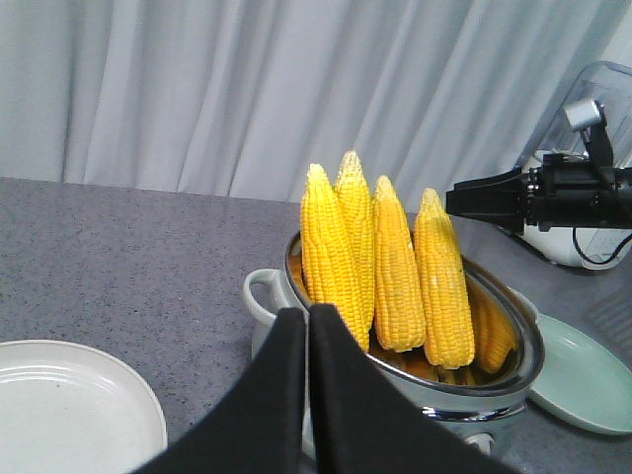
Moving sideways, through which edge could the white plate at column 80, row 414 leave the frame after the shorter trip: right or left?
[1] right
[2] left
[2]
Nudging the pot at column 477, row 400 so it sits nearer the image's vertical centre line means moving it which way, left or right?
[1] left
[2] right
[1]
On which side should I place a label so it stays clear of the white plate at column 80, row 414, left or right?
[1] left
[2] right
[2]
